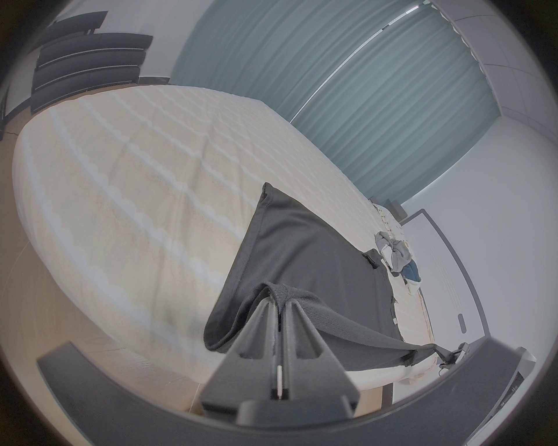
Is it more than 100 mm from the camera to the point at (243, 245)? Return a boolean.
=> true
In three-dimensional space, how far apart are the point at (243, 245) and the point at (398, 277)?
=> 919 mm
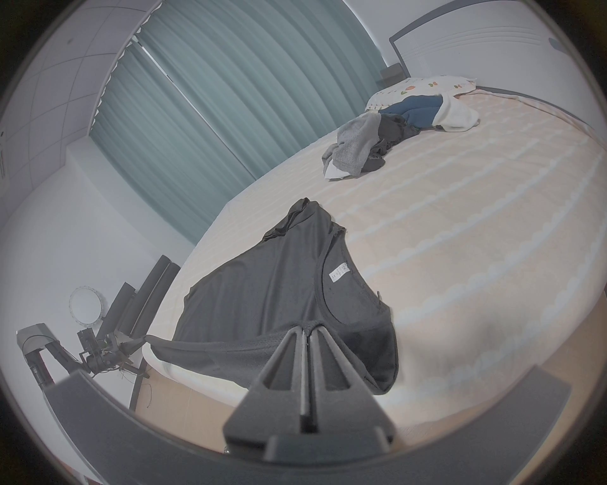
Is it more than 3000 mm from the camera to the point at (176, 159)? Return a boolean.
=> false
In three-dimensional space, how far apart are the point at (306, 121) and the point at (432, 206)?
=> 1581 mm
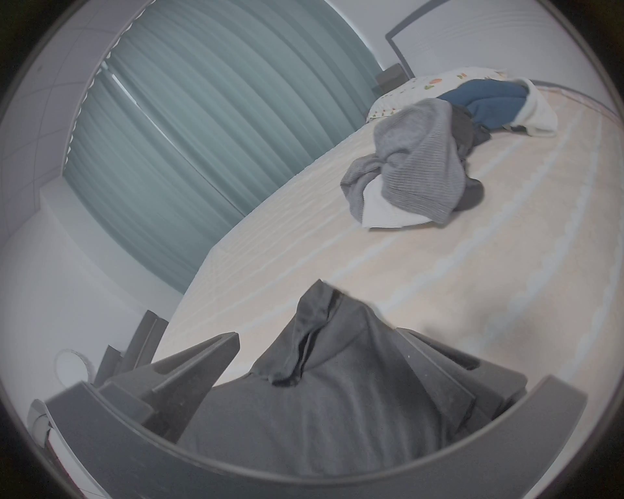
Is it more than 400 mm from the camera to the point at (252, 348)? Return a boolean.
=> false
In three-dimensional space, how far apart are the point at (187, 276) and the point at (252, 348)?
=> 2358 mm
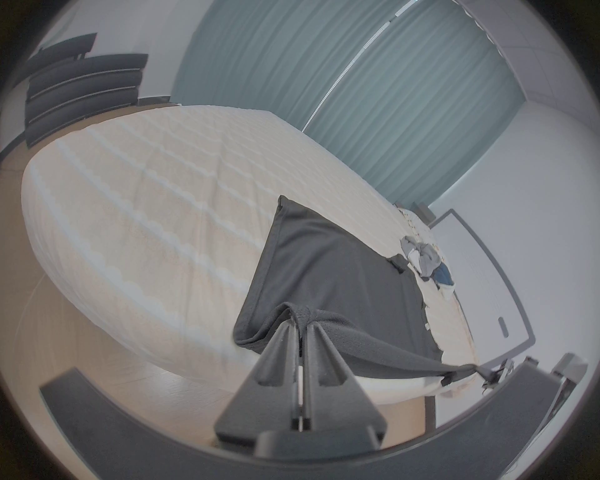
Is it more than 2000 mm from the camera to the point at (381, 216)? Return a boolean.
=> false
In three-dimensional space, how far apart are the point at (323, 113) and the point at (196, 289)?
=> 1767 mm
